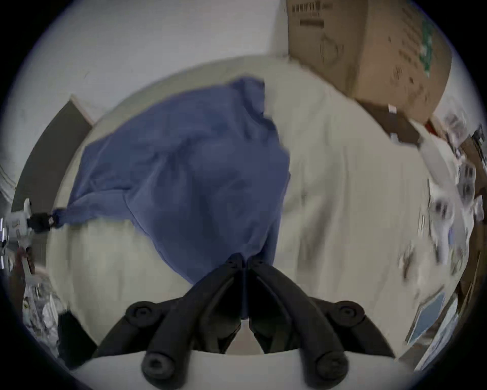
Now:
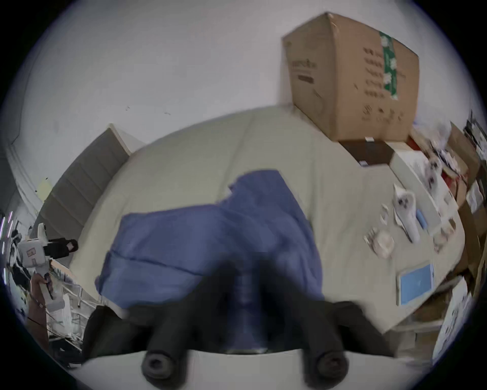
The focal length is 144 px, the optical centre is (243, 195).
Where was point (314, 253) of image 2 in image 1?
hidden
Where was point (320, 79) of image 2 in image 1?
[335, 22]
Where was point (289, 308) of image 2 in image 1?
on the gripper
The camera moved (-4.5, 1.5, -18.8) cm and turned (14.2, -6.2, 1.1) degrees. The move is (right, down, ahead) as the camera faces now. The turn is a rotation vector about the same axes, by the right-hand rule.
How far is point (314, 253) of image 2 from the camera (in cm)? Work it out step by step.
Same point in image 1: hidden, so can't triangulate
Depth by eye ~ 23.6 cm
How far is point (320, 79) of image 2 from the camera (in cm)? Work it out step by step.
Same point in image 1: (335, 22)
Lens distortion: too large to triangulate
Depth by eye ~ 39.4 cm
